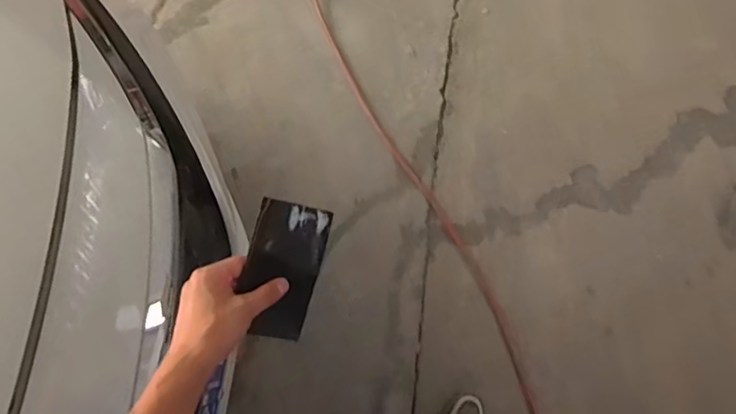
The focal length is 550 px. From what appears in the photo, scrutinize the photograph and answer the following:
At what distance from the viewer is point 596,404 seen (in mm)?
1444

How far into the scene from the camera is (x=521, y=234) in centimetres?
154.7

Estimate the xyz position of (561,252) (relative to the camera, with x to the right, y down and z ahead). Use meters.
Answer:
(0.547, 0.128, 1.546)

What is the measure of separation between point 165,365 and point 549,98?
1.443m

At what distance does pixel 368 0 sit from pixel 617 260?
1077 millimetres

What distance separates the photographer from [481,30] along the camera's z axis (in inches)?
66.11

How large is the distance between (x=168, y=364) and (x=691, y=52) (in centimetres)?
173.1

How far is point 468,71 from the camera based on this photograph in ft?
5.416

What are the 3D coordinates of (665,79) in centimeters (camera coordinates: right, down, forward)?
(89.8, -38.4, 162.6)

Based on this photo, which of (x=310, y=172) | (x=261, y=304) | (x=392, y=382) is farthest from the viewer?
(x=310, y=172)

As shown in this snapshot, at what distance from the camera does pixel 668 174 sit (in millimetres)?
1589

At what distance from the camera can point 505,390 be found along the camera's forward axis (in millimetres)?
1420

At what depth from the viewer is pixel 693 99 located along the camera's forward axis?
63.61 inches

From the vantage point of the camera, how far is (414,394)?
1407 millimetres

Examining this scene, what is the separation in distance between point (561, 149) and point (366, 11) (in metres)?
0.729

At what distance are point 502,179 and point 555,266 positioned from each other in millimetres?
288

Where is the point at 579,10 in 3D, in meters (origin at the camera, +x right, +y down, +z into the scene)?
(0.656, -0.607, 1.669)

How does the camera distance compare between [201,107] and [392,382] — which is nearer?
[392,382]

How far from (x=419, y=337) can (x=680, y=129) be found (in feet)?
3.260

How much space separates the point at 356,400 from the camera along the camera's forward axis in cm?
135.2

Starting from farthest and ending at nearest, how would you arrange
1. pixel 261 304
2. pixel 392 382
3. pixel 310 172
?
pixel 310 172, pixel 392 382, pixel 261 304

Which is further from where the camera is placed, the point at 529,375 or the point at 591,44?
the point at 591,44
